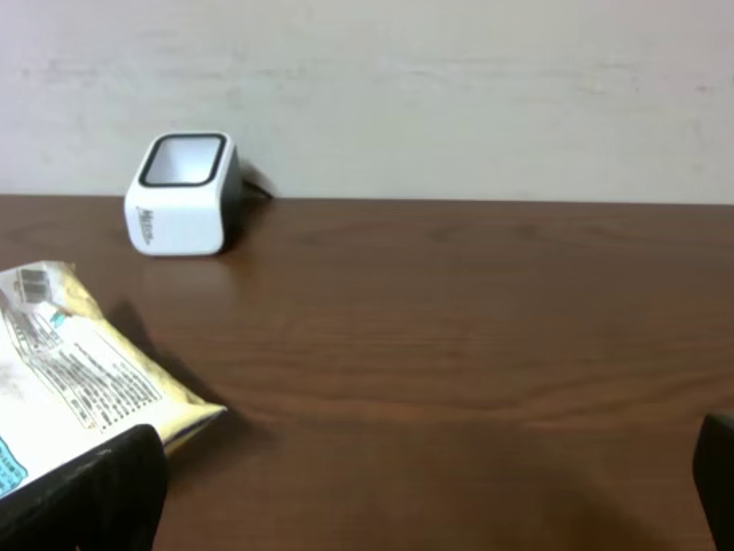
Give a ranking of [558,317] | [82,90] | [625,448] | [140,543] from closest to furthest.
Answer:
[140,543] < [625,448] < [558,317] < [82,90]

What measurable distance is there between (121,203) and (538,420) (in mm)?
538

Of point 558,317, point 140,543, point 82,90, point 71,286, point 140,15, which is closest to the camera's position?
point 140,543

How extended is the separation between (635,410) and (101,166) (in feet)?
2.03

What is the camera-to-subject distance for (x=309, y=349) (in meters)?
0.39

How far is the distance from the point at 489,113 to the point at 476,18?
0.310 feet

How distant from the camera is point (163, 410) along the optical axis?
26.2 centimetres

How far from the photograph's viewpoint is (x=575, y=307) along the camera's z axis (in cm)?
41.3

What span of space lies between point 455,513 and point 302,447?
0.10 m

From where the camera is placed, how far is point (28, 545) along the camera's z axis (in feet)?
0.22

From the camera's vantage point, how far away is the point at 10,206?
0.65m

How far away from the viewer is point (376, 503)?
0.28 m

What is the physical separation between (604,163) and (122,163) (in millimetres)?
555

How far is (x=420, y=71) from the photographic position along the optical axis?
54.1 cm

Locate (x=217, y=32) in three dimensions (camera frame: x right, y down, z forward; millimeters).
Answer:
(-151, -248, 549)

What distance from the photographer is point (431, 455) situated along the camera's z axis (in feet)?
0.98

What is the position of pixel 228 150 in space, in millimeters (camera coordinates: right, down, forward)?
(-134, -123, 530)

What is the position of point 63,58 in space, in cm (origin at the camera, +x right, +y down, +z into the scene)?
(-31.9, -22.9, 58.4)

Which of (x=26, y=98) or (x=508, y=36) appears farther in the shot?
(x=26, y=98)

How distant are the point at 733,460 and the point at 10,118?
0.74m

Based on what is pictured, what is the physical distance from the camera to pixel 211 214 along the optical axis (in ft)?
1.61

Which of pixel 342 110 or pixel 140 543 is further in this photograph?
pixel 342 110

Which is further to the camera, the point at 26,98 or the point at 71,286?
the point at 26,98
